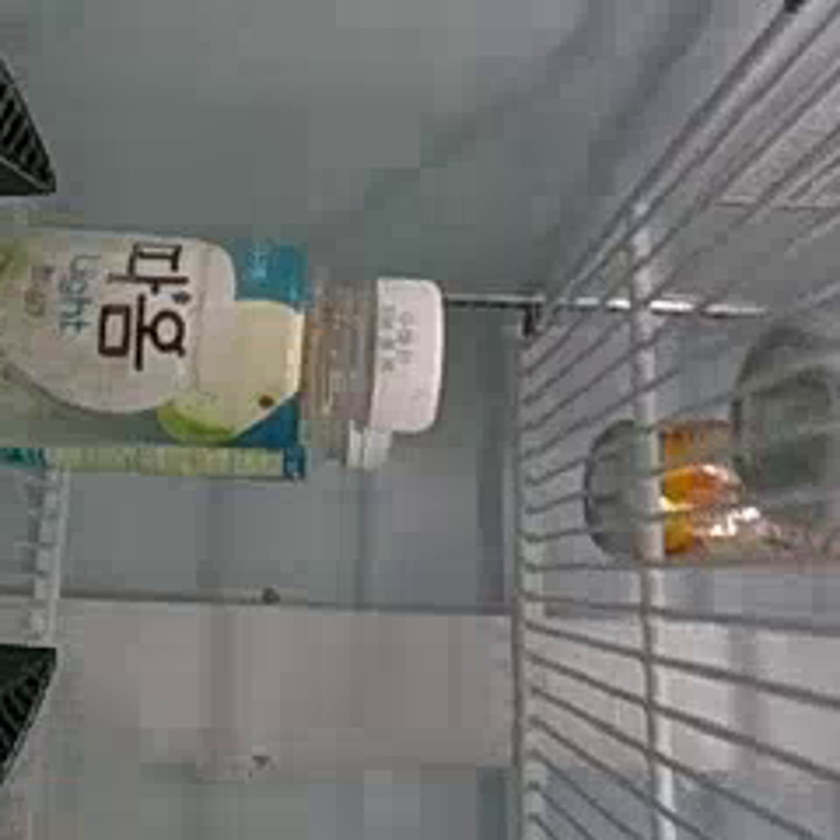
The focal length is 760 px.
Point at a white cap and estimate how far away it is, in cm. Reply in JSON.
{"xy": [411, 306], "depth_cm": 18.6}
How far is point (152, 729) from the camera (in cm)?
43.3
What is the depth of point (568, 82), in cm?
26.8
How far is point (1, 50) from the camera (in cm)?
26.1
